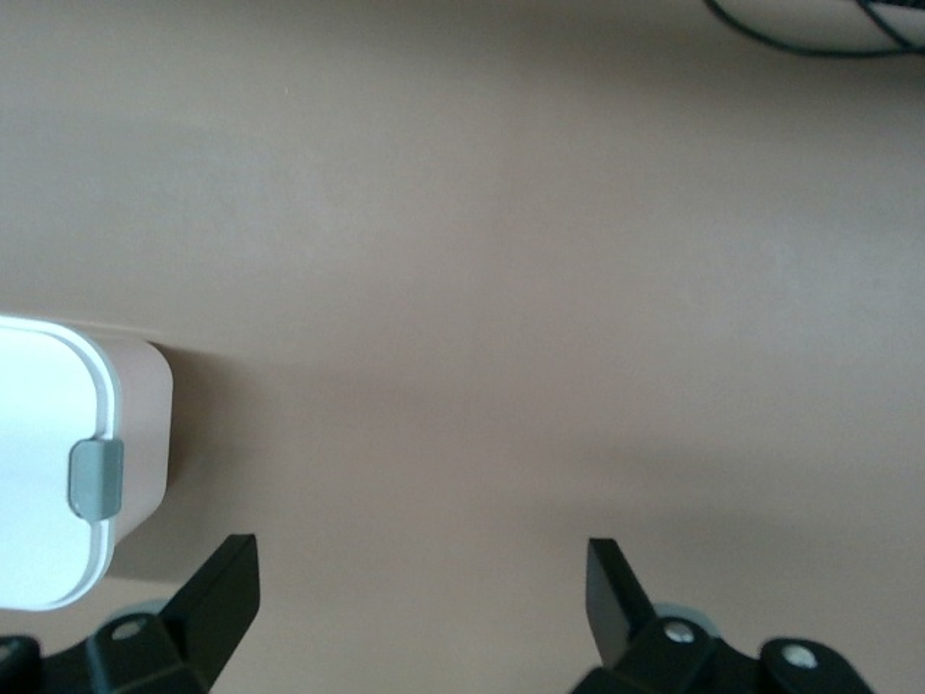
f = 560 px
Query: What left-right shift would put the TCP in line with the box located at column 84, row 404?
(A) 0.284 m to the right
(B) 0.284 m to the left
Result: (B) 0.284 m to the left
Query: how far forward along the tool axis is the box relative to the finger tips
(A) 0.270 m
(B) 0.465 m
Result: (A) 0.270 m
